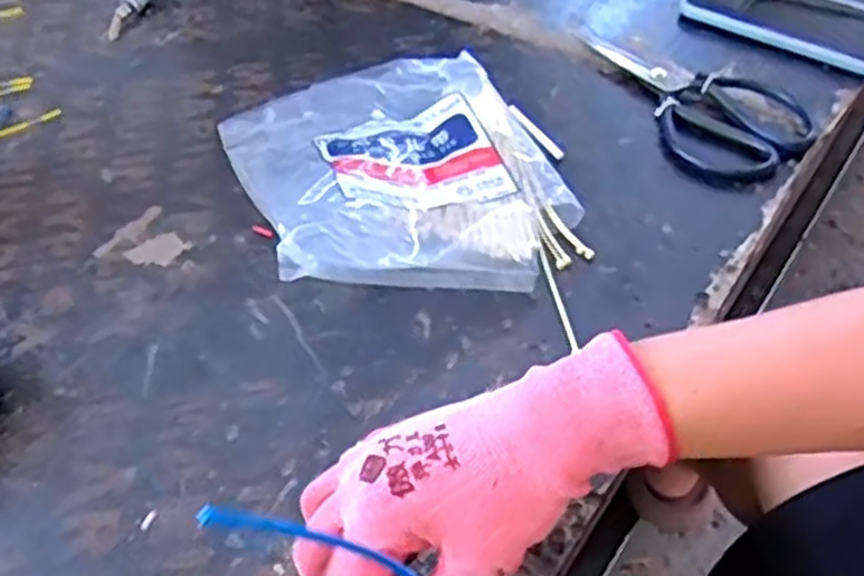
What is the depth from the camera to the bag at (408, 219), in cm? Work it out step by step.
Edges: (235, 176), (562, 179)
Real span across the view ≈ 22.1 cm
Span in the image = √((562 − 235)² + (179 − 176)²) = 327 px
Focal length ≈ 800 px
Distance = focal length × real span / span in the image = 800 × 22.1 / 327 = 54.1 cm
